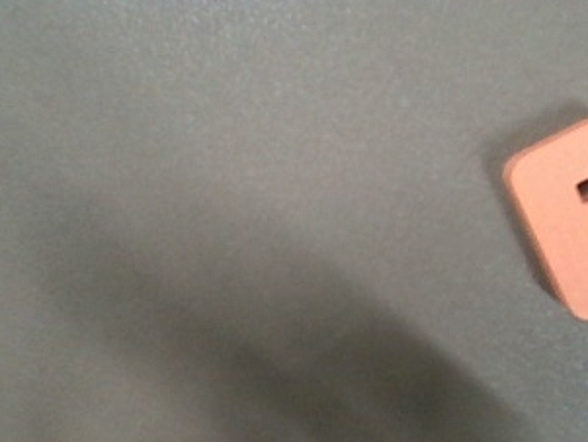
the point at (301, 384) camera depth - 14.3 centimetres
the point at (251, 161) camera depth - 13.8 centimetres
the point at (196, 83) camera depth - 13.7 centimetres
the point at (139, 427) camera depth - 14.7 centimetres
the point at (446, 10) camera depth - 13.2 centimetres
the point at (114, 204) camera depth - 14.1 centimetres
